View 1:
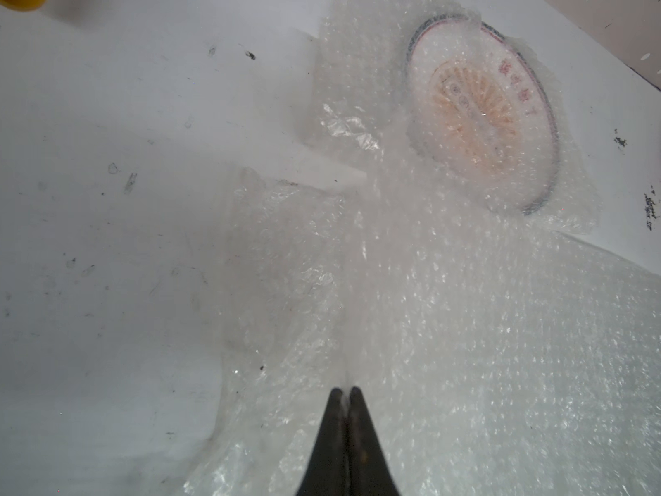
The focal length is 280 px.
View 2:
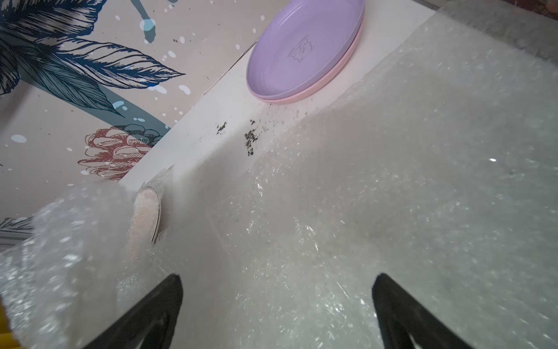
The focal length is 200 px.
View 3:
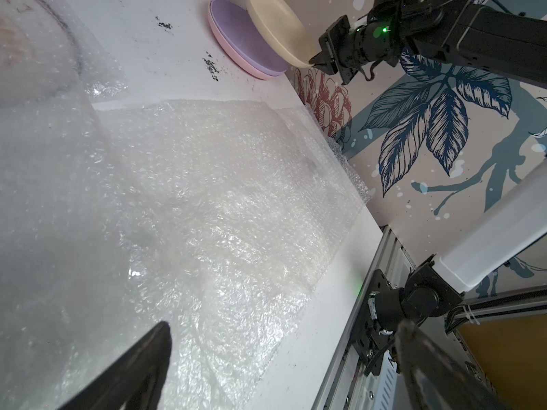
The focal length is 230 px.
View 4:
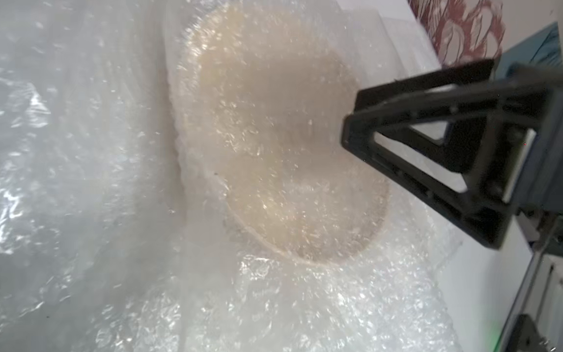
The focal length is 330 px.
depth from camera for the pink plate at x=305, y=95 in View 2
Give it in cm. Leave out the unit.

28.2

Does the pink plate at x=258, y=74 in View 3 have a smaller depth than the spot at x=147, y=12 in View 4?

No

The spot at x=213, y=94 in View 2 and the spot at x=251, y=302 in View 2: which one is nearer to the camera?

spot at x=251, y=302 in View 2

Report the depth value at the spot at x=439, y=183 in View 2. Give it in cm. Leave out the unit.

17.3

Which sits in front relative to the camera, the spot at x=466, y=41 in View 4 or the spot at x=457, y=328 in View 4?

spot at x=457, y=328 in View 4

